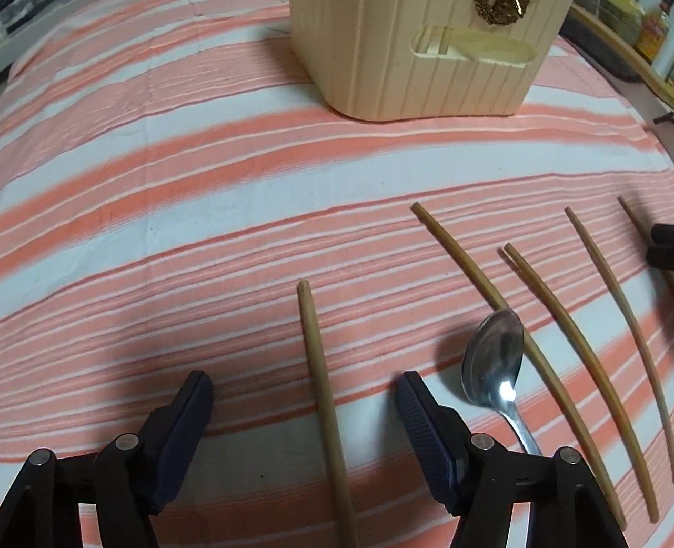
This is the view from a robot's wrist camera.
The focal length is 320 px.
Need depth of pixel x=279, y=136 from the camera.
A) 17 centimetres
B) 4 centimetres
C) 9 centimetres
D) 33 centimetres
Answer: A
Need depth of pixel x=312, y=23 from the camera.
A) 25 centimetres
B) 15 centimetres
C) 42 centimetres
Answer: B
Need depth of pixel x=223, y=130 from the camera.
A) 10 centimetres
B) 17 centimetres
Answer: B
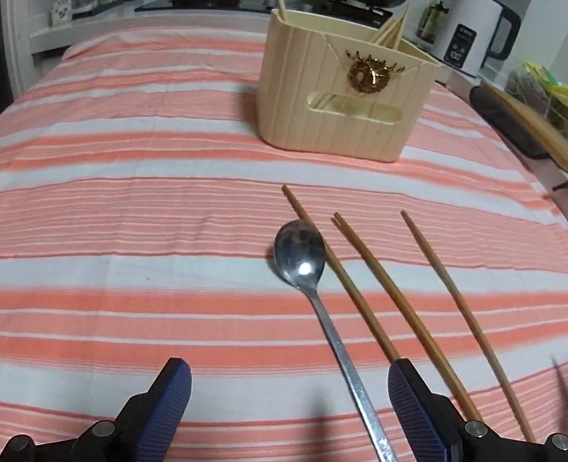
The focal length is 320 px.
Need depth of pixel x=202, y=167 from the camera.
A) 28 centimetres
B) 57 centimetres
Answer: A
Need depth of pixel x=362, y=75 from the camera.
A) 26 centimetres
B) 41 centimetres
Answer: A
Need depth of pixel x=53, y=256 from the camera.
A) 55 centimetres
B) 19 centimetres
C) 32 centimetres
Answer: B
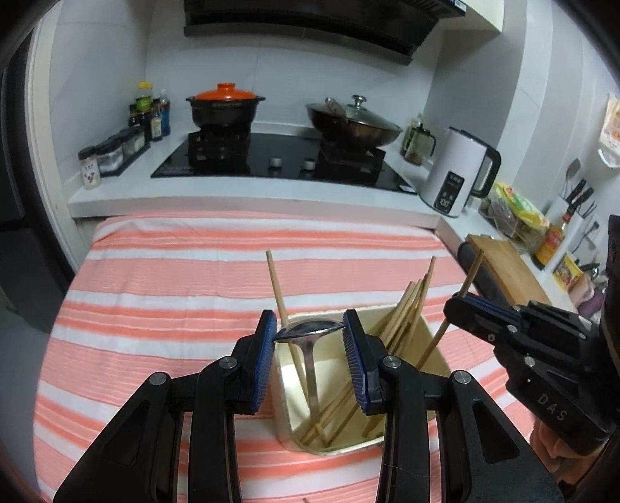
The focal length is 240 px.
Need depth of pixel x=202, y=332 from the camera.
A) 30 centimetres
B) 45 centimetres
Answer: A
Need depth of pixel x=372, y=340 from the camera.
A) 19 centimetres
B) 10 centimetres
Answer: B
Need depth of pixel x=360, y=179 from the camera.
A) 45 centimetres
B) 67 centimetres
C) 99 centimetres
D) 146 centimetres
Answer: B
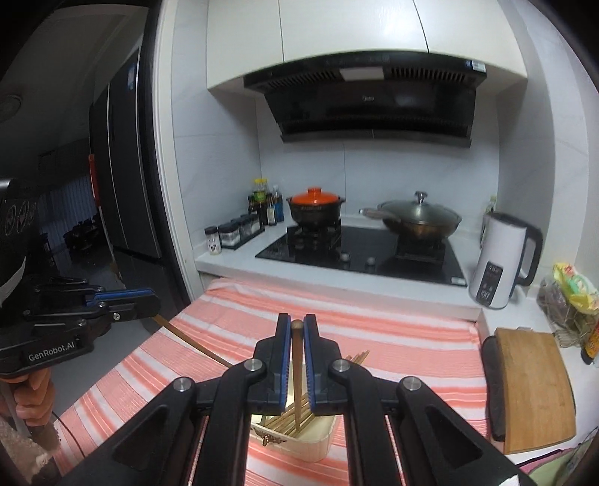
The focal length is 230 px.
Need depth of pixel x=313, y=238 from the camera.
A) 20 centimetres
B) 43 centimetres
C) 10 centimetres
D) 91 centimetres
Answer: D
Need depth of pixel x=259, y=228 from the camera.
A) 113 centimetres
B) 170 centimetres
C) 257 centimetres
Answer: A
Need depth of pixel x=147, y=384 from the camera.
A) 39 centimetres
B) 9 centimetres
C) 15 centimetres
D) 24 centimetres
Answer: A
